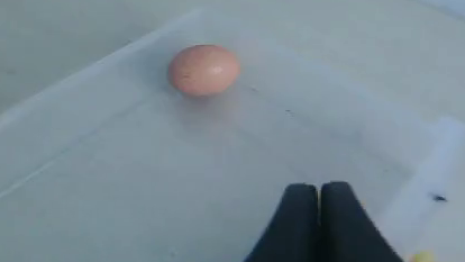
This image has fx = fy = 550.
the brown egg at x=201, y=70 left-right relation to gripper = Left.
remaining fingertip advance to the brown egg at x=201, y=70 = 30.6 centimetres.
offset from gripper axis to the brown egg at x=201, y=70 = 8.3 centimetres to the left, 7.8 centimetres down.
